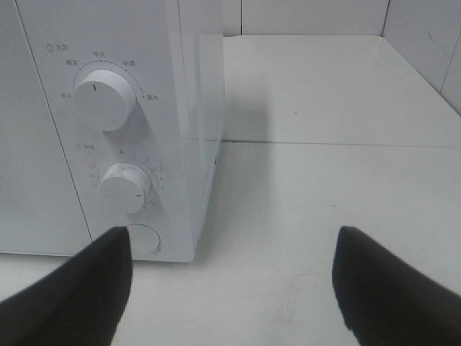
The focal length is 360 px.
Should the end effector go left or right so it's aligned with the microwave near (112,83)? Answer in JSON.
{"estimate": "left"}
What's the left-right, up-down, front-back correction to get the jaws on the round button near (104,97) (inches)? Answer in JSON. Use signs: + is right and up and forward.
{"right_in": -3.1, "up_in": 1.0, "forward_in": 5.2}
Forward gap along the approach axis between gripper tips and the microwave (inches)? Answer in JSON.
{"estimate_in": 5.2}
